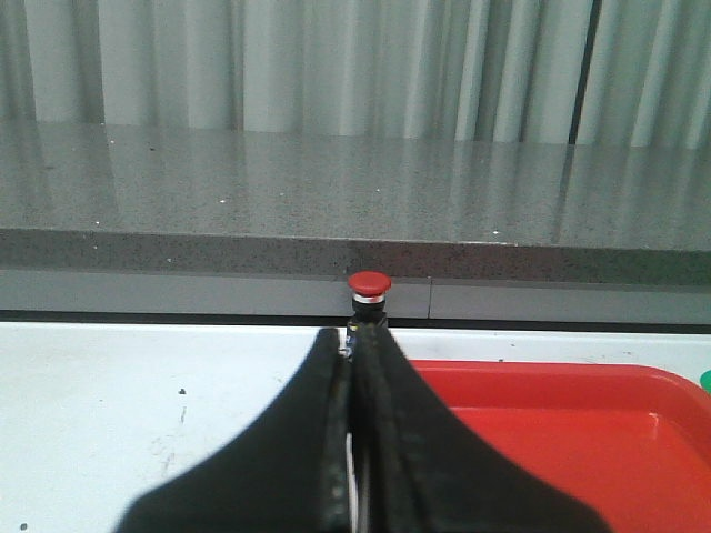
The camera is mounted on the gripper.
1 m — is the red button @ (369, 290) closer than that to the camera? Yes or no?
Yes

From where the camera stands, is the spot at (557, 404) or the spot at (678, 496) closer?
The spot at (678, 496)

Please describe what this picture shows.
The picture shows the dark jaws of a gripper above a white surface, with a red-topped object and a red tray-like object before it, and a speckled grey slab and a pale curtain behind.

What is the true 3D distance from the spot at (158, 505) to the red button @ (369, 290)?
0.412 m

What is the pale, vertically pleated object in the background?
A curtain.

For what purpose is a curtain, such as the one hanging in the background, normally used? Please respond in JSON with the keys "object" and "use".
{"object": "curtain", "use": "covering a window or screening off an area to block light or provide privacy"}

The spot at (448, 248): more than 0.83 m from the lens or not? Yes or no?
No

